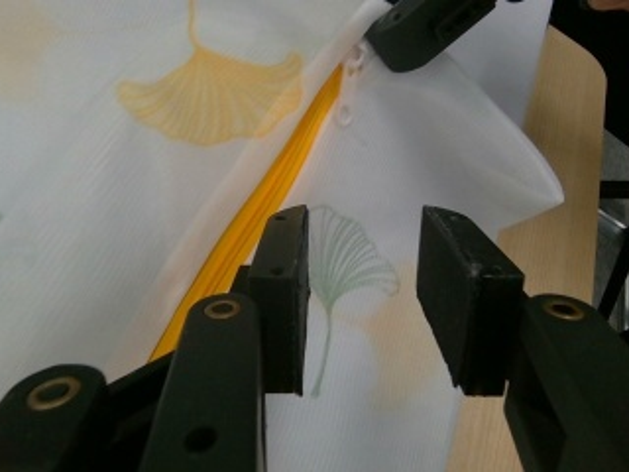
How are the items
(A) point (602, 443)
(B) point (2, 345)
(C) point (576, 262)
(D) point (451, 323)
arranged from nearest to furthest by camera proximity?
1. (A) point (602, 443)
2. (D) point (451, 323)
3. (B) point (2, 345)
4. (C) point (576, 262)

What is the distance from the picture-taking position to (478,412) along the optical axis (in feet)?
0.556

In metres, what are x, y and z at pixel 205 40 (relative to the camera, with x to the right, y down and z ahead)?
(-0.045, -0.081, 0.178)

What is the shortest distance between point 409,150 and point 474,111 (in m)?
0.033

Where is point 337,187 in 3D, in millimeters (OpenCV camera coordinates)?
(9, -20, 173)

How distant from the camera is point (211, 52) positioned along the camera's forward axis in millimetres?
176

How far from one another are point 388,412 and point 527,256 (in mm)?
122

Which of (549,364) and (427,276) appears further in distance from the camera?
(427,276)

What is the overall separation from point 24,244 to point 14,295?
0.051 feet

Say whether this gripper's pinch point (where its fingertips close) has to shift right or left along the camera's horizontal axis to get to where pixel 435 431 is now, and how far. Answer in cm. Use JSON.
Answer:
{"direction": "right", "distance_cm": 3.3}

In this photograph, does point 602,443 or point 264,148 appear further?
point 264,148

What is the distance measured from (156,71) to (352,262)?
105mm

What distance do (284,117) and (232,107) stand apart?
0.020 m

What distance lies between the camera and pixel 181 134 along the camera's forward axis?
156mm

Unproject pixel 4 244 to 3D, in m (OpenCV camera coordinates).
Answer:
(-0.091, 0.003, 0.127)

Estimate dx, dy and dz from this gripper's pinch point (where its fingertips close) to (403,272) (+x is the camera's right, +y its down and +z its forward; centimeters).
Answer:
(2.4, 1.3, 5.9)

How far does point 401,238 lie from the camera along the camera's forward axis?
176 millimetres

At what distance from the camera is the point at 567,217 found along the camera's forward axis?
0.246m

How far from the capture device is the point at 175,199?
147 millimetres

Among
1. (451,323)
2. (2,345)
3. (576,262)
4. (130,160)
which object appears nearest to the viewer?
(451,323)

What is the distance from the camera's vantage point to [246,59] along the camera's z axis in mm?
180

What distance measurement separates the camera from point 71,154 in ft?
0.470

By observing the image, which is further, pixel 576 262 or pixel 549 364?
pixel 576 262

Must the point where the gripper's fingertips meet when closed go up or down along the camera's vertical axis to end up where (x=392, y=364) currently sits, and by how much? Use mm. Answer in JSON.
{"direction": "down", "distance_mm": 45}

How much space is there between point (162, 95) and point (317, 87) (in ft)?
0.198

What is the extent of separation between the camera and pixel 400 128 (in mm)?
191

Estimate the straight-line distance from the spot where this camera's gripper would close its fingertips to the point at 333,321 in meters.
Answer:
0.050
